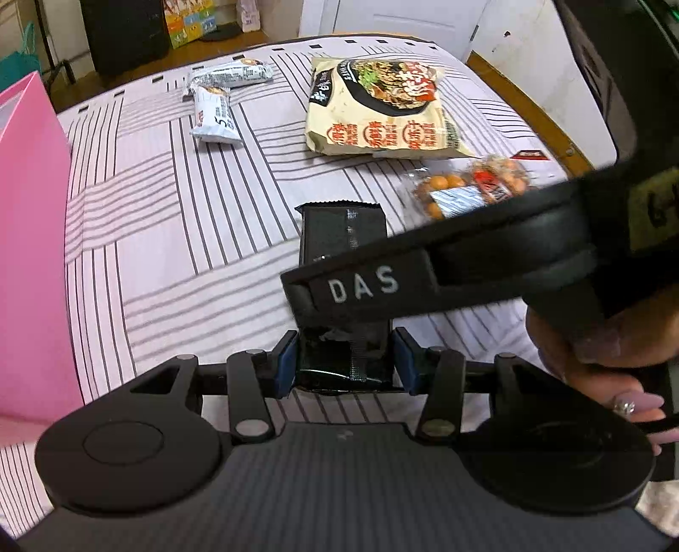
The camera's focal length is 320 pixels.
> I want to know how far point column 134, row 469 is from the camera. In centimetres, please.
3.9
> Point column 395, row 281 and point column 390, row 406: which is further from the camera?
point column 390, row 406
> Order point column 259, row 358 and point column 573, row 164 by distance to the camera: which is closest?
point column 259, row 358
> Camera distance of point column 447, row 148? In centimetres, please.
24.0
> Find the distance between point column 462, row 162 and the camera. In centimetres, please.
28.5
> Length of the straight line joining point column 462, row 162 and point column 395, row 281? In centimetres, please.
25.4
